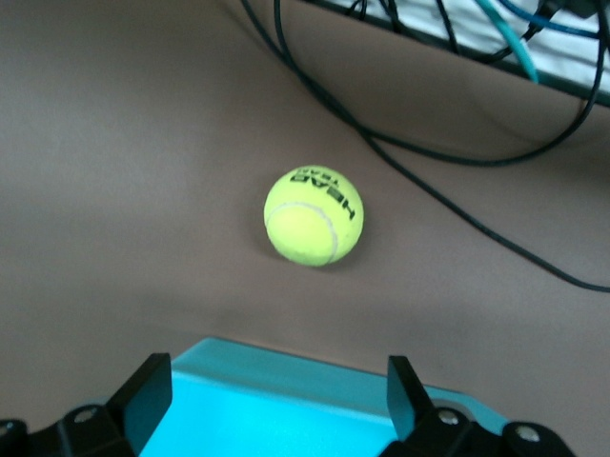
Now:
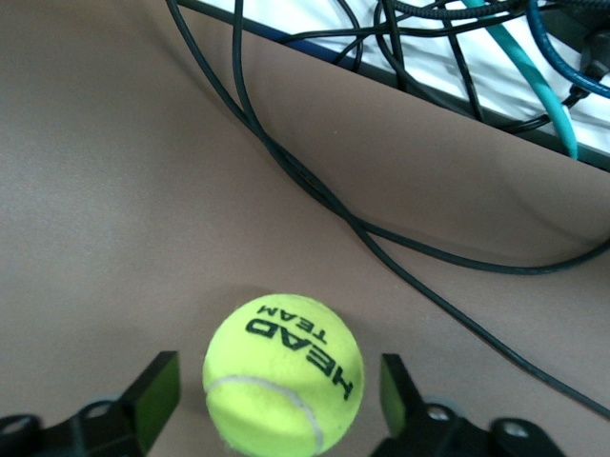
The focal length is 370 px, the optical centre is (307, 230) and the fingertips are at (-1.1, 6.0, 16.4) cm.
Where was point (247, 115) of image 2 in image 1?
[284, 55]
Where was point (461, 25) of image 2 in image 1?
out of view
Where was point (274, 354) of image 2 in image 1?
[307, 190]
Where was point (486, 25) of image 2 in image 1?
out of view
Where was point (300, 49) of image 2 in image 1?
[320, 6]
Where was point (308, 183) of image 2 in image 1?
[327, 101]
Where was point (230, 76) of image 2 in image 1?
[272, 27]
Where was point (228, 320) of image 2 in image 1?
[278, 179]
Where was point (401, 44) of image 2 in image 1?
out of view
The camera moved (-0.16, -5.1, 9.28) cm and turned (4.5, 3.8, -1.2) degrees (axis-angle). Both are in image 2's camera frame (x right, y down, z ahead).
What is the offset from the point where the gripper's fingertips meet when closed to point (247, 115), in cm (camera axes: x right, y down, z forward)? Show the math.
In image 1: (284, 55)
Lens distortion: small, but the shift is too small to rely on once the turn is undone
Estimated depth ≈ 19.4 cm
Right of the camera = (x - centre x) · depth / focal length = (247 - 307) · 19.4 / 370 = -3.1 cm
Down from the camera = (y - centre y) · depth / focal length = (115 - 230) · 19.4 / 370 = -6.0 cm
Offset = (right, down, depth) - fingertips = (-3.1, -6.0, 19.4) - (-1.1, 6.0, 16.4) = (-2.0, -12.0, 3.0) cm
If I closed now, would that point be between the fingertips? no
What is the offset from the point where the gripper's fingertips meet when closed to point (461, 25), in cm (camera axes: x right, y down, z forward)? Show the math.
In image 1: out of view, so can't triangulate
Estimated depth ≈ 20.3 cm
Right of the camera ≈ 8.6 cm
Down from the camera ≈ -11.4 cm
Offset = (right, down, depth) - fingertips = (8.6, -11.4, 20.3) - (-1.1, 6.0, 16.4) = (9.7, -17.4, 3.9) cm
If I closed now, would that point be between the fingertips? no
